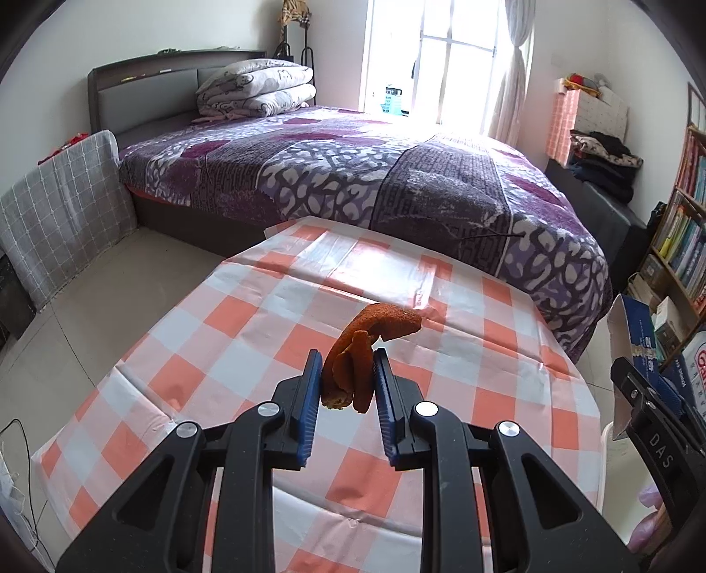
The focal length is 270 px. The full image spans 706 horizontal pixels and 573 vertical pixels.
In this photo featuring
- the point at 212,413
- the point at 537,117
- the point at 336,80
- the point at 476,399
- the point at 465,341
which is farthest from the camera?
the point at 336,80

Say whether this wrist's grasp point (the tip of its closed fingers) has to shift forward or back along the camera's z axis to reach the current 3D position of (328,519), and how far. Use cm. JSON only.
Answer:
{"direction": "forward", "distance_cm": 3.9}

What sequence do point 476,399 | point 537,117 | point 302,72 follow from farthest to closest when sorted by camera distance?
point 537,117
point 302,72
point 476,399

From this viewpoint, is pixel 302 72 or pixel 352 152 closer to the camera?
pixel 352 152

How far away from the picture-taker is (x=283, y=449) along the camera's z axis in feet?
0.209

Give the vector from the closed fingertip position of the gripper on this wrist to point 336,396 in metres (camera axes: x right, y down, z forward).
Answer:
(-0.005, 0.010, -0.020)

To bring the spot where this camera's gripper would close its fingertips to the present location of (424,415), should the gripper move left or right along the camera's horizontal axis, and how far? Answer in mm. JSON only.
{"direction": "right", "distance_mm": 23}

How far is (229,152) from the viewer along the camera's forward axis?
629mm

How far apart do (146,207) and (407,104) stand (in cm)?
236.1

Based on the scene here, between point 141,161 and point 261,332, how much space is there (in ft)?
3.193

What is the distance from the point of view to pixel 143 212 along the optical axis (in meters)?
0.903

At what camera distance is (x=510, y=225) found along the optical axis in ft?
1.414

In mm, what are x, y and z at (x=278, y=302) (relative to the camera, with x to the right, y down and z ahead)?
(-90, 14, 345)

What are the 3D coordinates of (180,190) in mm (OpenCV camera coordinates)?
(-521, -317, 686)

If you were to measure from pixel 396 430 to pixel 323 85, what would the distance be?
9.318 feet

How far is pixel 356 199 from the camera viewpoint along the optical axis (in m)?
0.512

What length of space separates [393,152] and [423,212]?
8.86 inches

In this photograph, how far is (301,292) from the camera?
1.177ft

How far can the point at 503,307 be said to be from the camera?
372 mm

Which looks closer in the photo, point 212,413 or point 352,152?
point 212,413

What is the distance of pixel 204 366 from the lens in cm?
26.8

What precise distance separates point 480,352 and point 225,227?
688mm

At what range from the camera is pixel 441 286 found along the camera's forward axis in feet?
1.282

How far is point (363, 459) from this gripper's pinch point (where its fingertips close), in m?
0.146

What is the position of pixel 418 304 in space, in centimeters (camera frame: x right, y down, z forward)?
(9.3, 1.6, 35.3)

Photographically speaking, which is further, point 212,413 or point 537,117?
point 537,117

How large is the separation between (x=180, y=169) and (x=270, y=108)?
89.2cm
